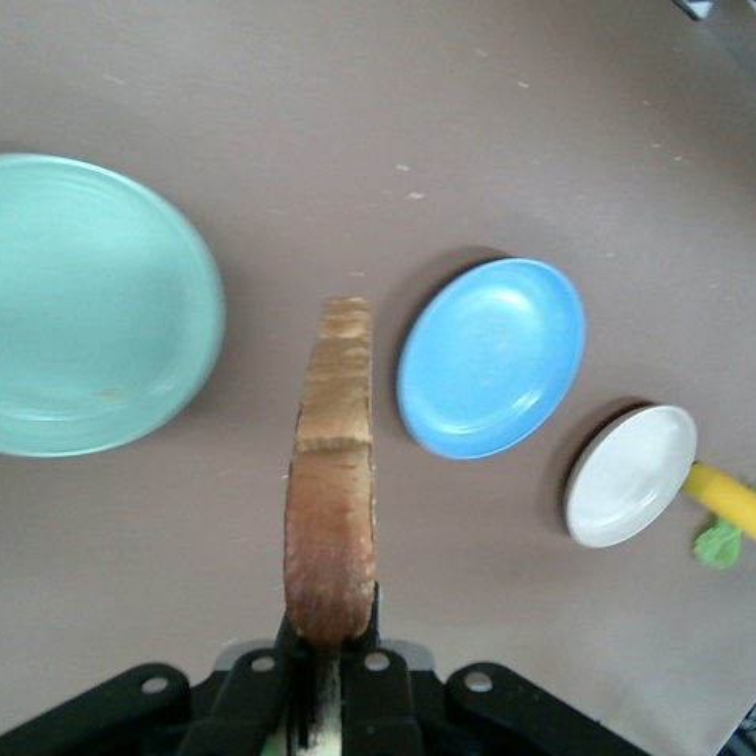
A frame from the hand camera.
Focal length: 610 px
the bread slice span across: 1.8 centimetres
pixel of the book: book not visible
